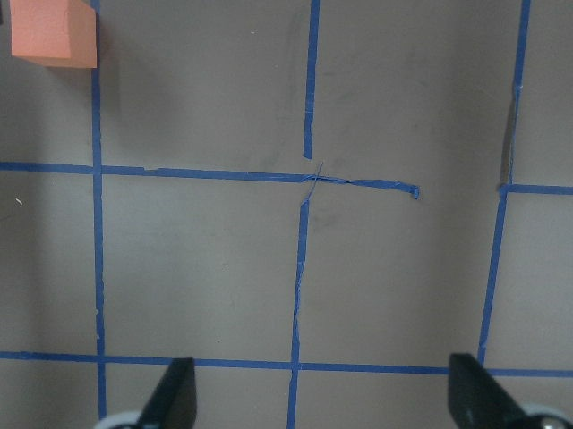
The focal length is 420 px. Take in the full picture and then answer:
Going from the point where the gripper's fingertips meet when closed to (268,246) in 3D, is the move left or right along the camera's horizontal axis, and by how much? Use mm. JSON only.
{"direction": "left", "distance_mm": 36}

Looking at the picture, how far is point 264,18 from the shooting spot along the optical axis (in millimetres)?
460

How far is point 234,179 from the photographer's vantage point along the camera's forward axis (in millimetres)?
489

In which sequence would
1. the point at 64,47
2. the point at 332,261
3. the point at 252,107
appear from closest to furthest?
the point at 64,47 → the point at 252,107 → the point at 332,261

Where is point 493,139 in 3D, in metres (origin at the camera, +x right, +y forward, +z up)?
(0.241, 0.486, 0.089)

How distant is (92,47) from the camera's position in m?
0.455

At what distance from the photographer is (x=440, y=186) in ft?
1.622

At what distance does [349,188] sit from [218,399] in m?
0.319

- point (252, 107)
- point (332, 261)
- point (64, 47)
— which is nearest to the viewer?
point (64, 47)

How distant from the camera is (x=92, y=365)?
1.723 ft

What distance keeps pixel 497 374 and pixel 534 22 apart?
1.410ft

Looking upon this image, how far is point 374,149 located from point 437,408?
1.144 feet

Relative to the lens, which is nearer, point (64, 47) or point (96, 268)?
point (64, 47)

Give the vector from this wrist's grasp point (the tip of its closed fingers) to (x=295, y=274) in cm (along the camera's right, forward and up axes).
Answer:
(-0.2, 34.9, -1.5)

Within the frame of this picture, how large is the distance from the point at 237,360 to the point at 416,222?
11.12 inches

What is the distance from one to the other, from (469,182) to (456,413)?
15.86 inches

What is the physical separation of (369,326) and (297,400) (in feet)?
0.445

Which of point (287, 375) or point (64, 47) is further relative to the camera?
point (287, 375)

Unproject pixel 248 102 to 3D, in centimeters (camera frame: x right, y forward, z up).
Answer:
(-4.5, 47.5, 13.0)

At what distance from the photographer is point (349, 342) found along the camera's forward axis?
52.5 centimetres

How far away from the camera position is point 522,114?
18.96 inches

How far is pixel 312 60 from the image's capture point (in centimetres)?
46.9

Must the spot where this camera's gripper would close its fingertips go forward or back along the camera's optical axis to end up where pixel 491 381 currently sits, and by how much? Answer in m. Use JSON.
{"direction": "back", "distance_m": 0.037}

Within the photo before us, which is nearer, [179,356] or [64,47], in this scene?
[64,47]

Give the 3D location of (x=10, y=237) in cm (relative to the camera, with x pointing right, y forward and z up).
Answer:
(-33.3, 49.6, -2.6)

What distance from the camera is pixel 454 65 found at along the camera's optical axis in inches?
18.56

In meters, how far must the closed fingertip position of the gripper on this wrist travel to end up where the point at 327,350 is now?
0.385
